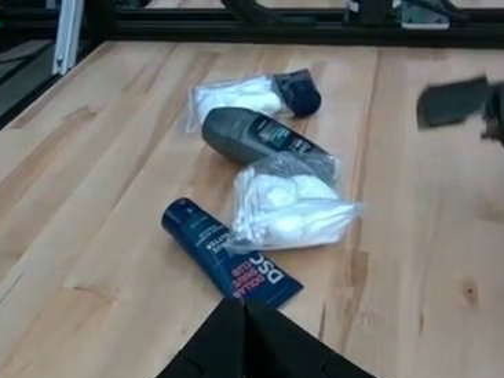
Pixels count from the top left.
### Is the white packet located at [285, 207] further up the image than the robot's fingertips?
Yes.

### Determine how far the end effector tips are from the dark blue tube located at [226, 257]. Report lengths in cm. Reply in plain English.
From the fingertips, the distance to the dark blue tube located at [226, 257] comes to 18.0 cm.

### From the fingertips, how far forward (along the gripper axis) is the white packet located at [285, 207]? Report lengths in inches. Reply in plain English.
The along-axis distance from the fingertips to the white packet located at [285, 207] works out to 7.6 in.

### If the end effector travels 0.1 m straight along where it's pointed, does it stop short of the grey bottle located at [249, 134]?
yes

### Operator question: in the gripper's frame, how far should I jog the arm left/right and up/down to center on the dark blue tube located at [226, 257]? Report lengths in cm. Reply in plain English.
Aligning the claw with the dark blue tube located at [226, 257] in the gripper's frame takes 0.2 cm right and 5.3 cm down.

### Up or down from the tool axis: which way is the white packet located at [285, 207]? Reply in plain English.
To aim directly at the white packet located at [285, 207], the end effector must shift, in its own frame, down.

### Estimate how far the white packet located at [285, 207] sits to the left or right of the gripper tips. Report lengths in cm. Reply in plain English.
With respect to the gripper tips, the lateral displacement of the white packet located at [285, 207] is 4.1 cm right.

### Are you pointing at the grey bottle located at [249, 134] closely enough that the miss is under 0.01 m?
no

